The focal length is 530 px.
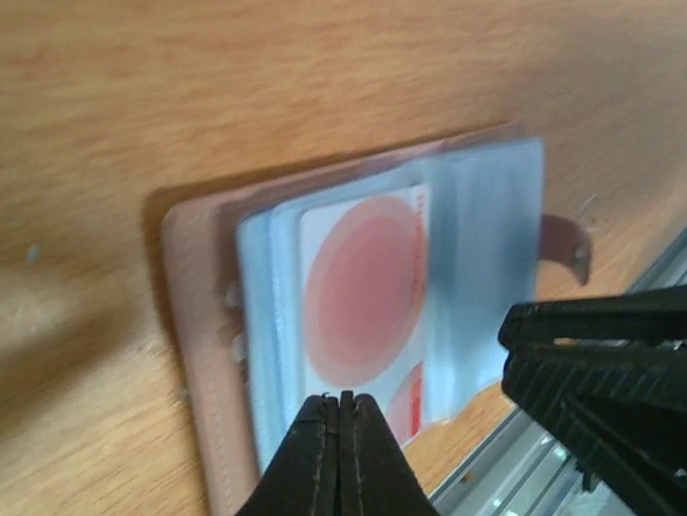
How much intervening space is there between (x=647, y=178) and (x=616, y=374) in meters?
0.281

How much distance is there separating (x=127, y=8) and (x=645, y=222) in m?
0.380

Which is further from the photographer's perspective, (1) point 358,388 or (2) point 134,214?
(1) point 358,388

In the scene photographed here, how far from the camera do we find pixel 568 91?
0.786 feet

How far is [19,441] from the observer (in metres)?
0.096

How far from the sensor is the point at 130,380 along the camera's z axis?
0.360 feet

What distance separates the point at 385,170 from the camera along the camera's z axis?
5.81 inches

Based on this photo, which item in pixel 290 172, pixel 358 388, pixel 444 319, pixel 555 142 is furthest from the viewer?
pixel 555 142

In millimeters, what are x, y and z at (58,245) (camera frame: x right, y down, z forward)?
(-51, -2, 94)

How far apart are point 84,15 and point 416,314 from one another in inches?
4.65

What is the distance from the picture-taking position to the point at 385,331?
154 millimetres

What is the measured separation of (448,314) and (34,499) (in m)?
0.125

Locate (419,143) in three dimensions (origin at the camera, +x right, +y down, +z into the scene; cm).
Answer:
(2.4, -3.6, 16.5)

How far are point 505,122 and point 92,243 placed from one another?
159 mm

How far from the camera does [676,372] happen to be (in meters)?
0.123

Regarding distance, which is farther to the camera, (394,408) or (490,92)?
(490,92)

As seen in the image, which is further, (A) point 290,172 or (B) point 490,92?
(B) point 490,92

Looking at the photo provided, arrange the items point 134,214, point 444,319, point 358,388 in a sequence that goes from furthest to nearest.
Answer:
point 444,319 → point 358,388 → point 134,214

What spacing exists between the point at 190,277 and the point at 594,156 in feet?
0.786

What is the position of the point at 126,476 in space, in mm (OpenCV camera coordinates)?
(-47, 47, 114)

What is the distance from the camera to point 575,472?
34.9 centimetres

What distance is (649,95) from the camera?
0.328 meters

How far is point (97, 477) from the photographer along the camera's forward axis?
0.109 metres
